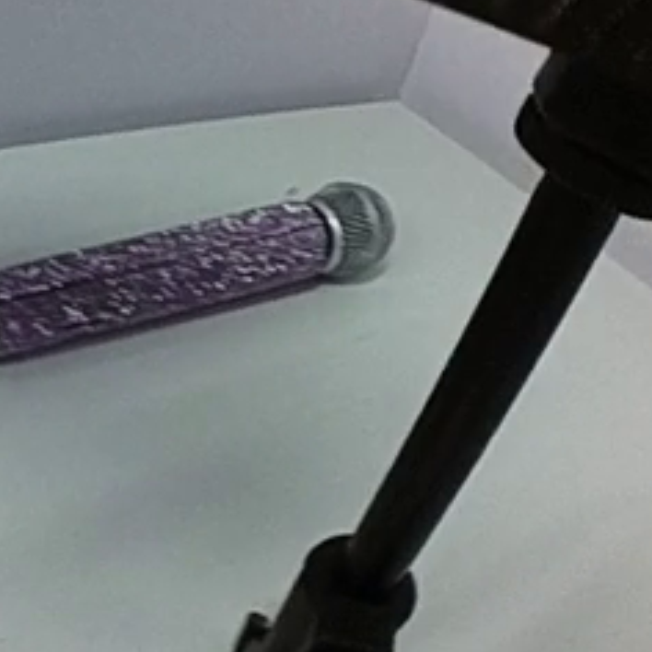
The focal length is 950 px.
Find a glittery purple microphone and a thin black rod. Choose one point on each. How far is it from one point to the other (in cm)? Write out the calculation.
Glittery purple microphone: at (211, 263), depth ≈ 44.7 cm
Thin black rod: at (556, 247), depth ≈ 10.5 cm
Offset across the image ≈ 4.9 cm
Depth offset = 44.7 - 10.5 = 34.2 cm
Distance = sqrt(offset across the image^2 + depth offset^2) = sqrt(4.9^2 + 34.2^2) = 34.5 cm
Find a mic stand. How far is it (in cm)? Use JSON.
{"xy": [622, 153], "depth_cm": 9.1}
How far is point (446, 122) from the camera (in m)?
0.746
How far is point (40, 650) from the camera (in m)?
0.296
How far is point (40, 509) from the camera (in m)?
0.345
